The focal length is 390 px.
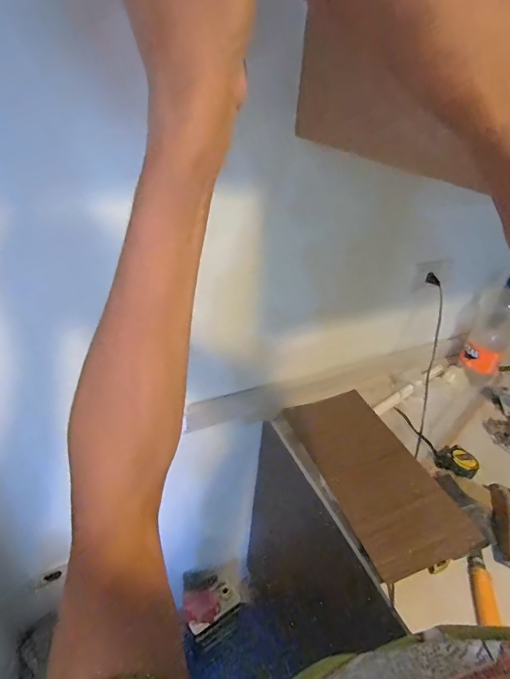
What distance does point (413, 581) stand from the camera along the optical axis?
0.65 m

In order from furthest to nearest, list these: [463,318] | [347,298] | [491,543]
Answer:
[463,318] > [347,298] > [491,543]

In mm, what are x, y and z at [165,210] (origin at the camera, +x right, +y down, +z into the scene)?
(-43, -62, 187)

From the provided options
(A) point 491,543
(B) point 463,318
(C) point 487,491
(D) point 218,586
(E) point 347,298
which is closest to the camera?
(A) point 491,543

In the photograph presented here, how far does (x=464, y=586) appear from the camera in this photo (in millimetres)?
648

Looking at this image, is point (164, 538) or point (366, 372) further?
point (164, 538)

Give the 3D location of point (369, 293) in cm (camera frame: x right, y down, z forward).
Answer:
(28.4, -11.6, 96.3)

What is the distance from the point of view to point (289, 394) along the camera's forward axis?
100.7 centimetres

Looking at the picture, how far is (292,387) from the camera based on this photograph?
100.9 centimetres

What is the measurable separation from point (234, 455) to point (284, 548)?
0.40 meters

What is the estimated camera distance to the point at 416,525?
71.7 centimetres

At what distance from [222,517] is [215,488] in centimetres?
9.9

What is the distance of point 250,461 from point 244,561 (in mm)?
329

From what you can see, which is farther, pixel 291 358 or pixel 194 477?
pixel 194 477

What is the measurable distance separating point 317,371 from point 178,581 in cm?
82.7

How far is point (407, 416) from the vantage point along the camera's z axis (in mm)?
946

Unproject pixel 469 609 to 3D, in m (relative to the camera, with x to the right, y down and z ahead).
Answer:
(0.346, 0.435, 0.623)

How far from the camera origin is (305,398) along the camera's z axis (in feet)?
3.34

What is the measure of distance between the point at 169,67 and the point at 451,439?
1.00 m

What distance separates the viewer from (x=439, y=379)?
1079 millimetres

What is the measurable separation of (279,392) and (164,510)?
60.5 centimetres

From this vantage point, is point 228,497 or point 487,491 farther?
point 228,497

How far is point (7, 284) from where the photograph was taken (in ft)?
1.88
